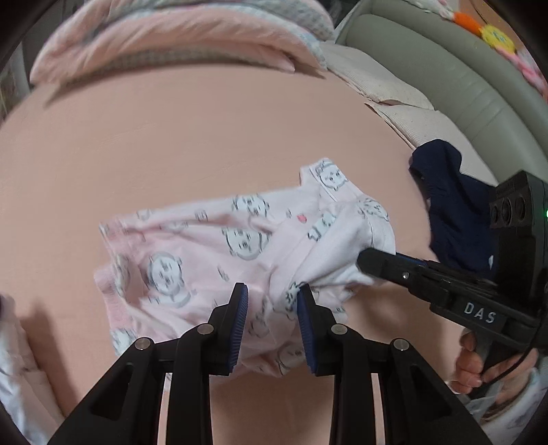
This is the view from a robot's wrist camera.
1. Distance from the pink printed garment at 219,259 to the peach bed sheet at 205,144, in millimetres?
165 mm
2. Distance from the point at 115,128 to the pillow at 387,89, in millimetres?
734 mm
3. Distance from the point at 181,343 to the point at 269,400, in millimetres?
123 mm
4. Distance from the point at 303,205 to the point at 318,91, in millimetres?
386 mm
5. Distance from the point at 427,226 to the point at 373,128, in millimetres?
252 mm
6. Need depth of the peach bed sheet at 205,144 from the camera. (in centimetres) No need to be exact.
25 cm
